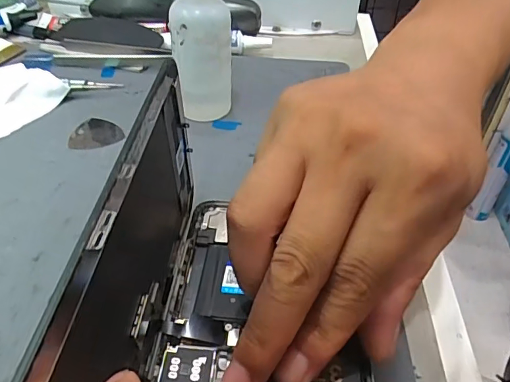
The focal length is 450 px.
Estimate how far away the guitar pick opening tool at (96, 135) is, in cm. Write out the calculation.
Edges: (69, 136), (125, 136)
Physical size across the line of sight: about 3.3 cm
Size in pixels = 125 - 69 = 56 px
Depth = focal length * physical size / size in pixels = 450 * 3.3 / 56 = 26.5 cm
